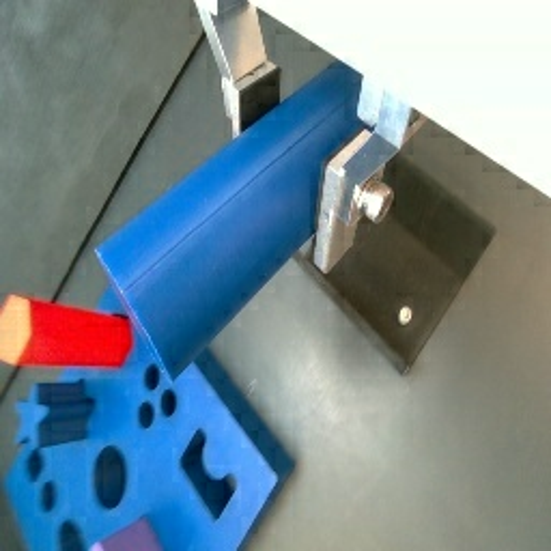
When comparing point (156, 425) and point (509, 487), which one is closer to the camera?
point (509, 487)

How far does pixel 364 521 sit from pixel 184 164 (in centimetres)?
33.8

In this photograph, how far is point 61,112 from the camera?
396 mm

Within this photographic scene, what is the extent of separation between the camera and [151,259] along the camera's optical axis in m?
0.100

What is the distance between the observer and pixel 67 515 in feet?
1.076

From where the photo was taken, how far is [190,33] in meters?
0.414

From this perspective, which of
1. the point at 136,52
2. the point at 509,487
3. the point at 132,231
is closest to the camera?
the point at 132,231

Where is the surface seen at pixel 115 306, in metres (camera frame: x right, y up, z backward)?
(-0.159, -0.022, -0.346)

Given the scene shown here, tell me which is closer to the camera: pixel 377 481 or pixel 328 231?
pixel 328 231

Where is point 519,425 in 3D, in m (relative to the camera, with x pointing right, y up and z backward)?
(0.187, -0.082, -0.249)

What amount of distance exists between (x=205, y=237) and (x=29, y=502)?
383mm

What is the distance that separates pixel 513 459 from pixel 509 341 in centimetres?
6.6

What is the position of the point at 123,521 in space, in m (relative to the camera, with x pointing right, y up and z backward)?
(-0.132, -0.167, -0.304)

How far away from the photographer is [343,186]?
0.112 m

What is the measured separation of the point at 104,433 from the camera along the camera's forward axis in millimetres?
326

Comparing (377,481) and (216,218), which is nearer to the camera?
(216,218)

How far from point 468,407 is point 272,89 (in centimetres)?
23.9

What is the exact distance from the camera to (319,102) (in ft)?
0.458

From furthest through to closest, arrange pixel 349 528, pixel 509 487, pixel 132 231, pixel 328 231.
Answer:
pixel 349 528
pixel 509 487
pixel 328 231
pixel 132 231

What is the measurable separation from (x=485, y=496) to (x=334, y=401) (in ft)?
0.400

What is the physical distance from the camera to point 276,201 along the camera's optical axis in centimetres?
12.1

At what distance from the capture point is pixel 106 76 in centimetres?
40.0

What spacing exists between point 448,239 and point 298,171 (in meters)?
0.194
